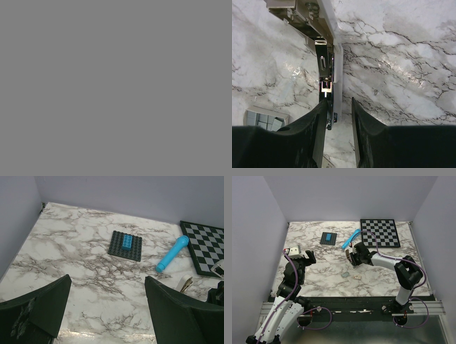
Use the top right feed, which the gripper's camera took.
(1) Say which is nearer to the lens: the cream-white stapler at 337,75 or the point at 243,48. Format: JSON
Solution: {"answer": "cream-white stapler at 337,75"}
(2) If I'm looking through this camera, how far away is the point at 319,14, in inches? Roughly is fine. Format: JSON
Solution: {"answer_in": 3}
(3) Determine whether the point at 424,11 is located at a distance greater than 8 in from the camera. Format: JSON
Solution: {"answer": false}
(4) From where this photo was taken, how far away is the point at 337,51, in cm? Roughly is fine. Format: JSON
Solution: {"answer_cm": 14}
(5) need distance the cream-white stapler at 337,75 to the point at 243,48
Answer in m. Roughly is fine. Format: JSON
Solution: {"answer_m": 0.13}
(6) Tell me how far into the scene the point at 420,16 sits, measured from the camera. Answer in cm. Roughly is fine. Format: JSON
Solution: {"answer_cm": 15}
